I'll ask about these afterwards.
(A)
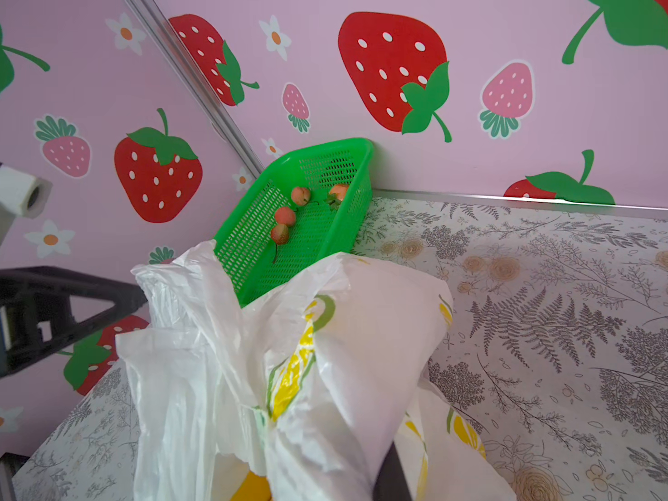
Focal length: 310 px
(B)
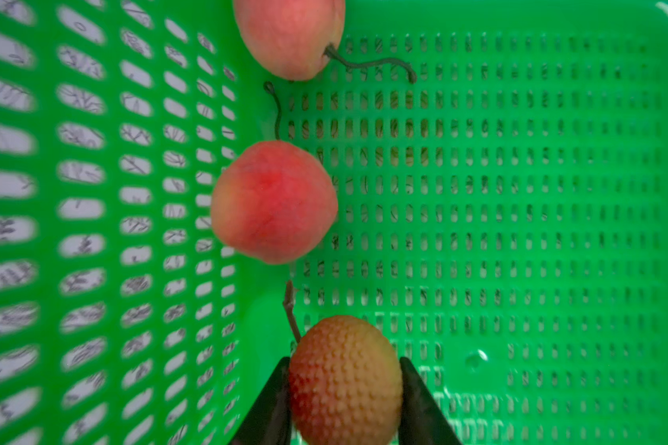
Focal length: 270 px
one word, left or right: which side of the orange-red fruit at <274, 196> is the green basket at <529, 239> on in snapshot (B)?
right

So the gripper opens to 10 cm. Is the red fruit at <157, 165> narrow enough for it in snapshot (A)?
nope

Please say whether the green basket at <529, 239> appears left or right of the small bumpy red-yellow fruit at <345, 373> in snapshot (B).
right

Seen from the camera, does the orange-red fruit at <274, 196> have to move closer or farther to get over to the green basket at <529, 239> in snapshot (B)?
farther

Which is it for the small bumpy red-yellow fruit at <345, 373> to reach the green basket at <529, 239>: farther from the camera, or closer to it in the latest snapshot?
farther

